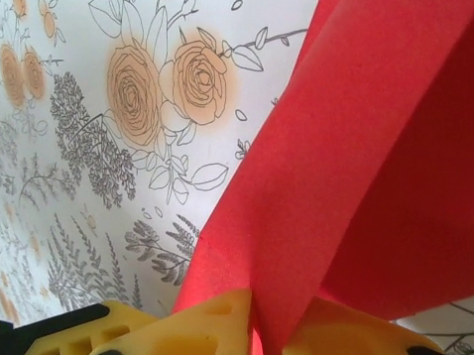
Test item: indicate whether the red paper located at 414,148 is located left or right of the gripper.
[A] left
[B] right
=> [B] right
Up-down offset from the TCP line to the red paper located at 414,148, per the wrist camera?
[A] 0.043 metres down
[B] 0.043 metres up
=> [B] 0.043 metres up
